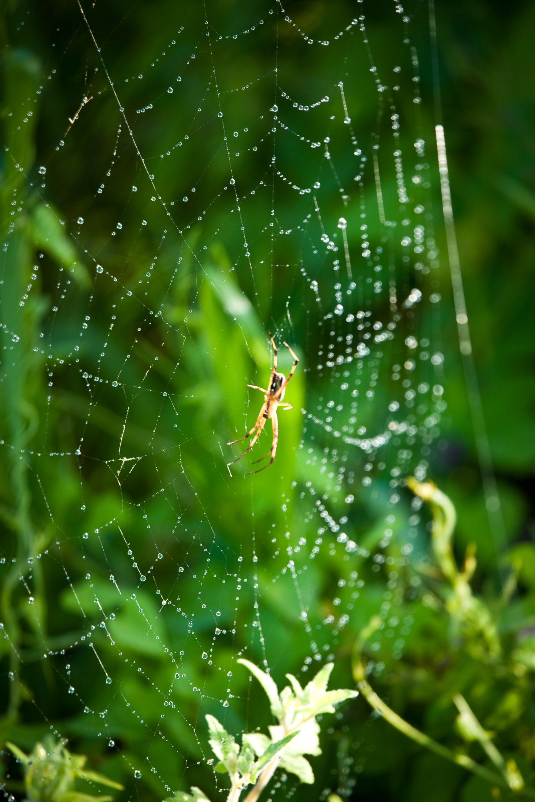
Between the green leaf at <56, 241> and the fuzzy white-green leaf at <265, 686>, the greater distance from the camera belongs to the green leaf.
